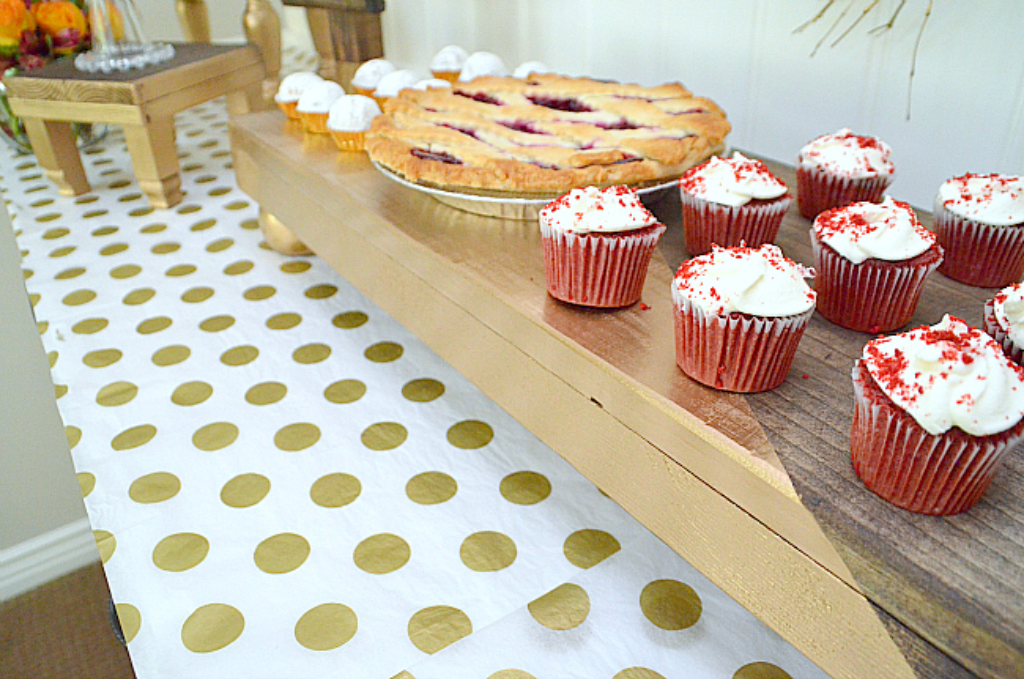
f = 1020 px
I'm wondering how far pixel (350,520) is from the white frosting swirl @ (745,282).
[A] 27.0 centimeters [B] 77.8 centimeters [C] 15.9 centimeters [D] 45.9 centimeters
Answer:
A
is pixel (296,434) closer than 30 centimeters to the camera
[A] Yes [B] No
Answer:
B
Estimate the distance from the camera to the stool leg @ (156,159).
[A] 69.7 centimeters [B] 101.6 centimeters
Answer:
B
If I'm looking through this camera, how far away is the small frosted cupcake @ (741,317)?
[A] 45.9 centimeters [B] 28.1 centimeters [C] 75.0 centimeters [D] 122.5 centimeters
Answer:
A
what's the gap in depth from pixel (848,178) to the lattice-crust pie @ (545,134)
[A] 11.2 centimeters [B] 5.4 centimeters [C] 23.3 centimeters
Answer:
A
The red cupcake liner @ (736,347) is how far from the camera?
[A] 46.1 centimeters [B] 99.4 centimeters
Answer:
A
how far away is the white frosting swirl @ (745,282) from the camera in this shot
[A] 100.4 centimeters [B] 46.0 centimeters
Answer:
B
